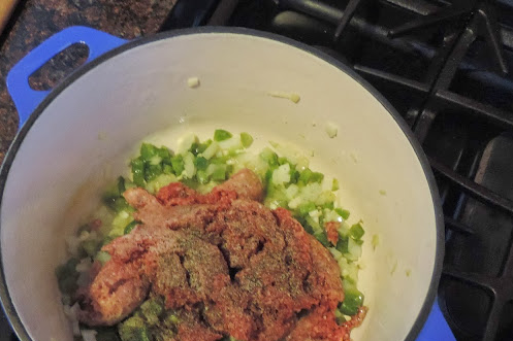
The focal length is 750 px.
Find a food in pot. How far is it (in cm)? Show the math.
Pixel: (217, 276)
Edge pixels: (64, 297), (357, 258)
Apparent size = sqrt((357 - 64)^2 + (297 - 258)^2) = 296 px
Real size ≈ 20.2 cm
Depth = focal length * real size / apparent size = 750 * 20.2 / 296 = 51.2 cm
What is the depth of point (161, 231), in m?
0.520
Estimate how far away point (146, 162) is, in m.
0.570
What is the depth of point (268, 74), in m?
0.518
